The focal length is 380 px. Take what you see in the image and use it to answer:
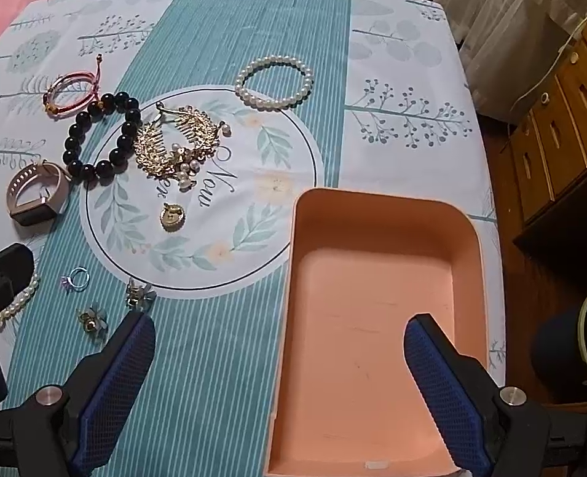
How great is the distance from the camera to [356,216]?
26.8 centimetres

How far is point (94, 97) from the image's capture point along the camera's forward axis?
1.095 feet

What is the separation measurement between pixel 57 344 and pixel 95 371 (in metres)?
0.207

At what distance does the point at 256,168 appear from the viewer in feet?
1.002

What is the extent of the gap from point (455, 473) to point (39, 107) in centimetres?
52.1

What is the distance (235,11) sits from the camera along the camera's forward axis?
398 mm

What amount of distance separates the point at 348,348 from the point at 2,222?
0.320m

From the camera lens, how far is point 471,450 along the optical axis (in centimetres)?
7.0

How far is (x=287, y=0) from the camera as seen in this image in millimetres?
411

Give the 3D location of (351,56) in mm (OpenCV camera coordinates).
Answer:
(64, -194, 369)

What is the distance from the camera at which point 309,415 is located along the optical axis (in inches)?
9.10

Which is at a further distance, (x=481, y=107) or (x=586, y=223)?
(x=481, y=107)

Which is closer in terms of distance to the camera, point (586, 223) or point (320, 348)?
point (320, 348)

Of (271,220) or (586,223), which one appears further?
(586,223)

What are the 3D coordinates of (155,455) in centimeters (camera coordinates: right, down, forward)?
(-9.2, 14.9, 21.4)

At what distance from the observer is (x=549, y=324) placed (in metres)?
0.873

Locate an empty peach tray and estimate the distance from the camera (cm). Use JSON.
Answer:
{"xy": [366, 329], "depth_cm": 25.7}

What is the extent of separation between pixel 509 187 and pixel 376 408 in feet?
3.679
